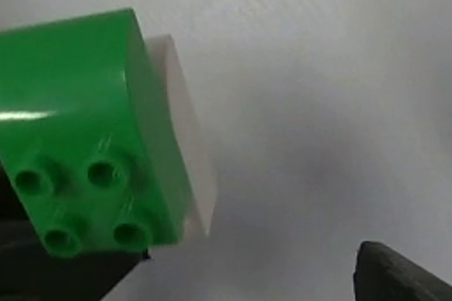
What's the actual width across the green brick? Answer in a sentence.
I'd say 1.4 inches.
